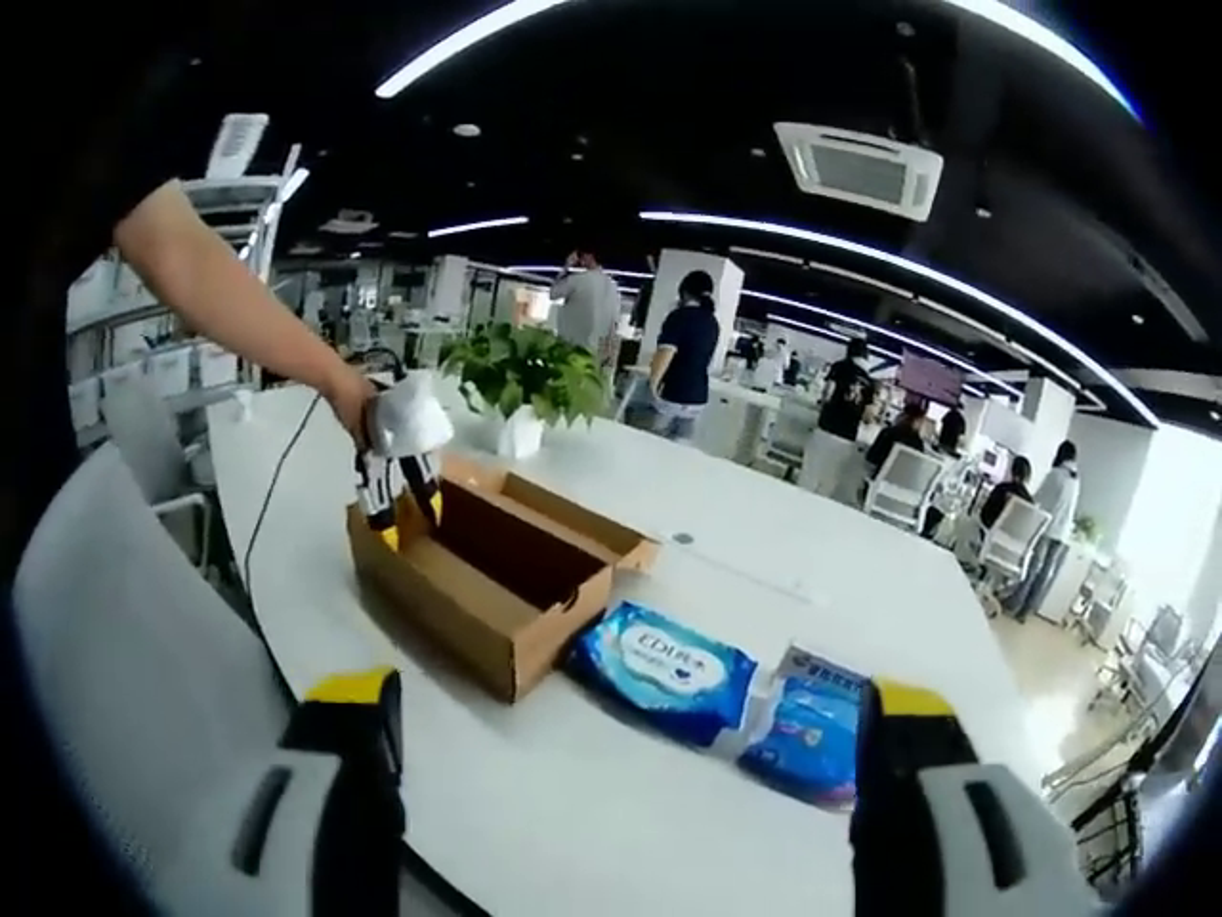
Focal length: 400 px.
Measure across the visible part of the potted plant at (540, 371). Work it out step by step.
Real size: about 27.6 cm
Edge pixels: (472, 409), (583, 348)
Apparent size = sqrt((583 - 472)^2 + (409 - 348)^2) = 127 px
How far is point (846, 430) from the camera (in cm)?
259.4
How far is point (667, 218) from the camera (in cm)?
381.4
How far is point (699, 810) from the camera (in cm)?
24.8
